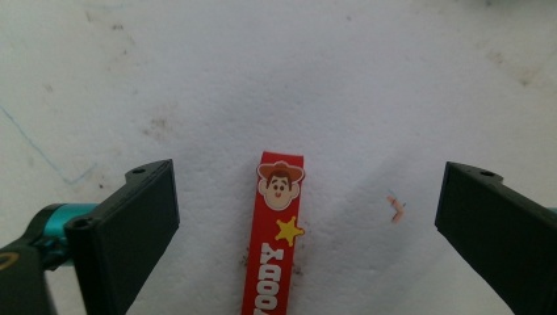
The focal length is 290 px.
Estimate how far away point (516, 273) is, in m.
0.067
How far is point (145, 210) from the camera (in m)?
0.075
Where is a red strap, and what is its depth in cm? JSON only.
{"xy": [275, 230], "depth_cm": 10.5}
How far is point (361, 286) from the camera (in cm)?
11.5
